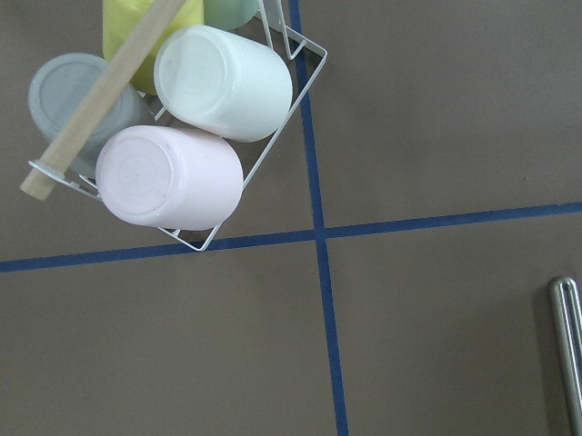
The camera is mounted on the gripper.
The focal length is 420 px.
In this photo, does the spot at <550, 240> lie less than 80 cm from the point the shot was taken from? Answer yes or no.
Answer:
Yes
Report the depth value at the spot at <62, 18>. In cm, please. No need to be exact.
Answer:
42
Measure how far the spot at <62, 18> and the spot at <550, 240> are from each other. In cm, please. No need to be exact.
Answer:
52
